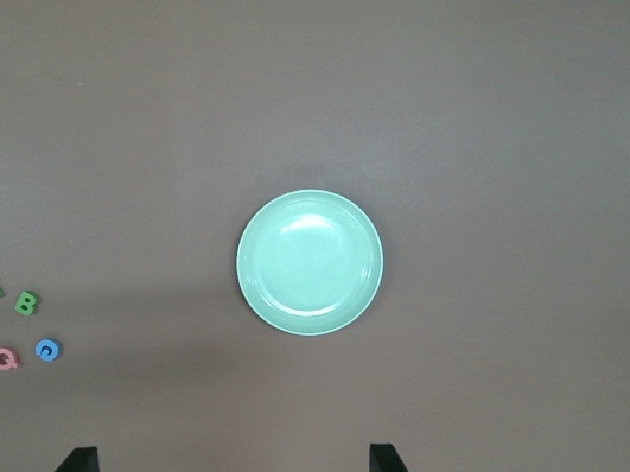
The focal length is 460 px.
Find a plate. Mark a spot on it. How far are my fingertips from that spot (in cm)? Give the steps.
Where the fingertips would meet: at (234, 453), depth: about 16.4 cm
Plate: at (311, 254), depth: about 63.7 cm
Forward = object depth - fingertip depth = 63.7 - 16.4 = 47.3 cm
Right of the fingertips: about 7.5 cm
Down from the fingertips: about -10.4 cm
Distance = sqrt(forward^2 + right^2 + down^2) = sqrt(47.3^2 + 7.5^2 + (-10.4)^2) = 49.0 cm
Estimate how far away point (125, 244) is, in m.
0.638
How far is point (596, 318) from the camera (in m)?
0.654
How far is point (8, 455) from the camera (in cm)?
68.7
